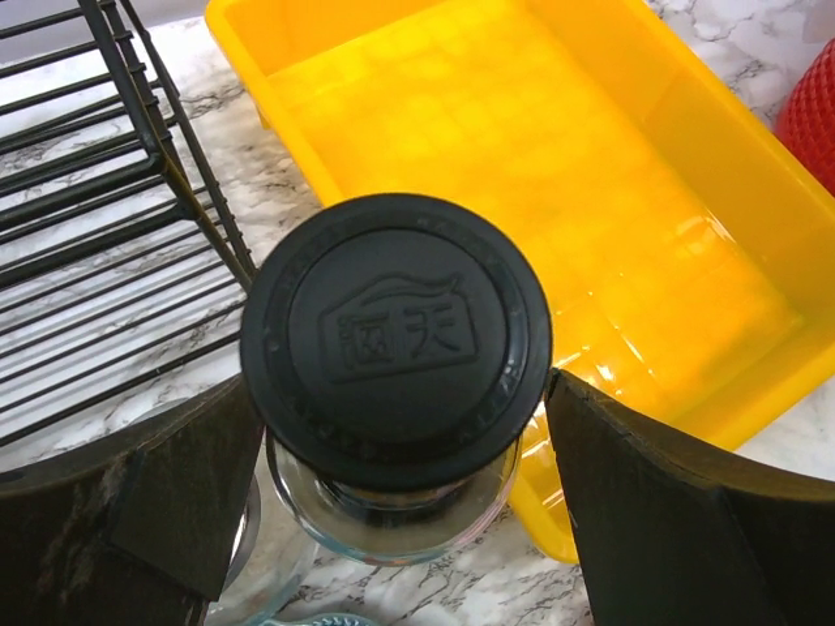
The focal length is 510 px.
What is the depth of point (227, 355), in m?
0.30
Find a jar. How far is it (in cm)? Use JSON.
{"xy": [395, 326], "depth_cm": 9.6}
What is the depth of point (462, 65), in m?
0.37
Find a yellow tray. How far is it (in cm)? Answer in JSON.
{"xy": [673, 234], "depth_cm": 33.9}
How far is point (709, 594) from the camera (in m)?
0.07
